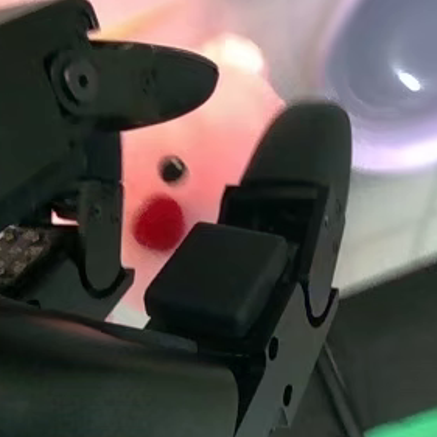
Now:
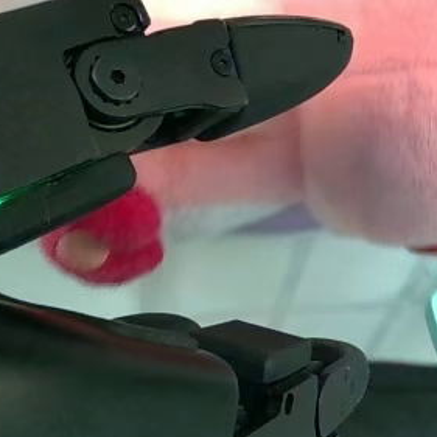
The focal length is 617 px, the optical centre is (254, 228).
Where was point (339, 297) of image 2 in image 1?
out of view
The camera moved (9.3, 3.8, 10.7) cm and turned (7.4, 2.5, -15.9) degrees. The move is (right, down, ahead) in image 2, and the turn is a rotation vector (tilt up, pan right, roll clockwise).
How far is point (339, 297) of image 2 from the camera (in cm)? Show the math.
In image 1: out of view, so can't triangulate
Estimated depth ≈ 42.7 cm
